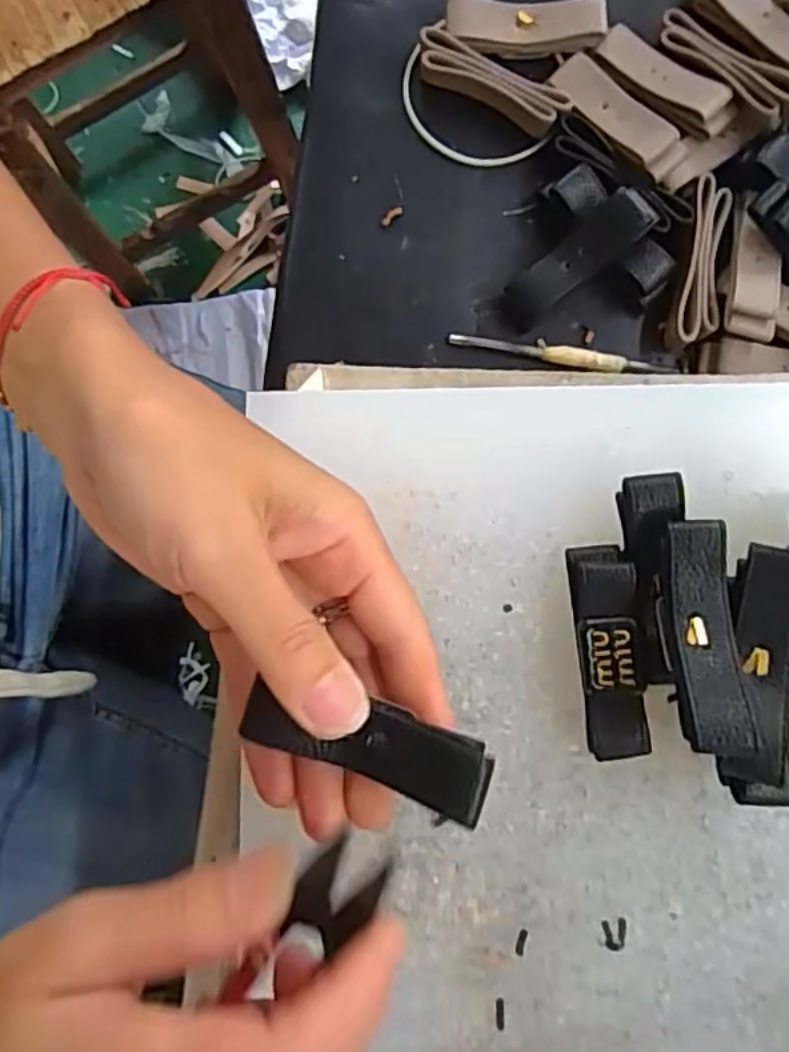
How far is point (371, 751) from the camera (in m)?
0.194
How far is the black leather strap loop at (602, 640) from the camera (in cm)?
24.1
